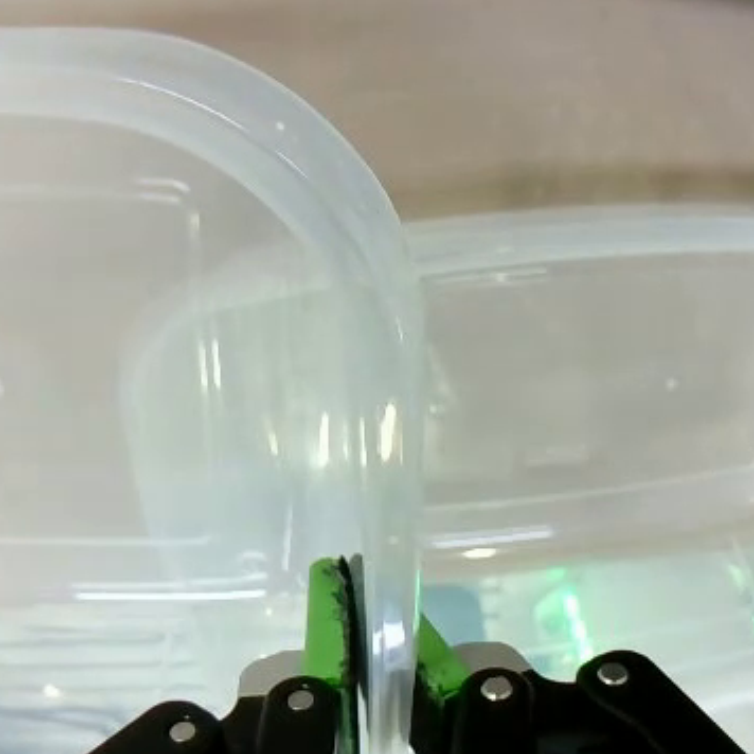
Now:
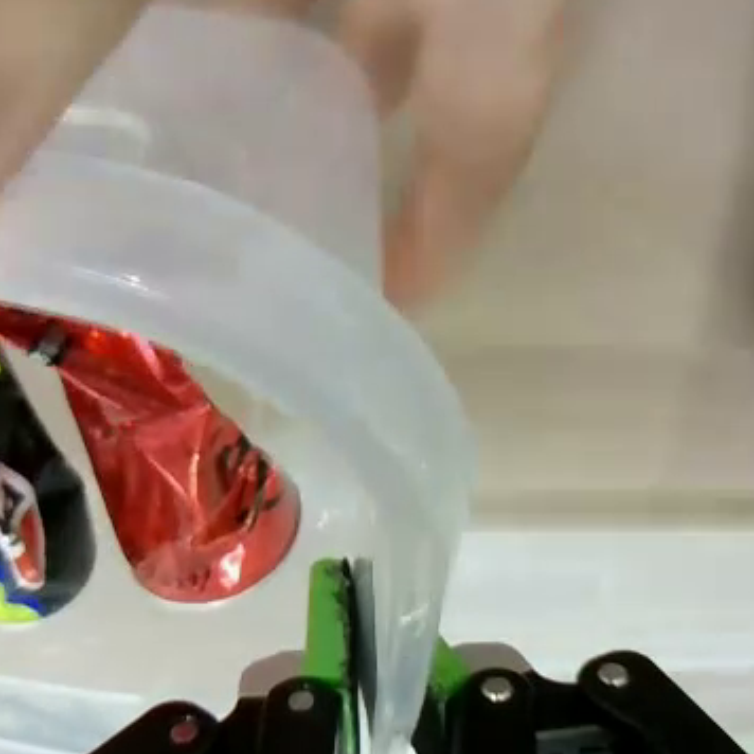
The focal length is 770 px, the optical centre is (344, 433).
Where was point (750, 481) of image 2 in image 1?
[622, 145]
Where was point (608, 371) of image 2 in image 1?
[408, 9]
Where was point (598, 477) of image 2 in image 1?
[429, 151]
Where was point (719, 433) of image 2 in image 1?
[563, 78]
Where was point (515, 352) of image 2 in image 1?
[294, 0]
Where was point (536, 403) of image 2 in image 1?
[332, 59]
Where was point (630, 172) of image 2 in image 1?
out of view
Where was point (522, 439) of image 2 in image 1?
[325, 109]
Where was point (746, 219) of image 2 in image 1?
out of view
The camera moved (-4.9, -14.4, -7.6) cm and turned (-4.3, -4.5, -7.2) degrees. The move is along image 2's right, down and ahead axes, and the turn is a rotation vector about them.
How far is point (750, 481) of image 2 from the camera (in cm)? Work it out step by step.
Match in image 1: (622, 145)
Lens distortion: too large to triangulate
Depth ≈ 34.0 cm
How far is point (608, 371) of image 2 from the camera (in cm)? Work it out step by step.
Match in image 1: (408, 9)
Lens distortion: too large to triangulate
Depth ≈ 31.6 cm
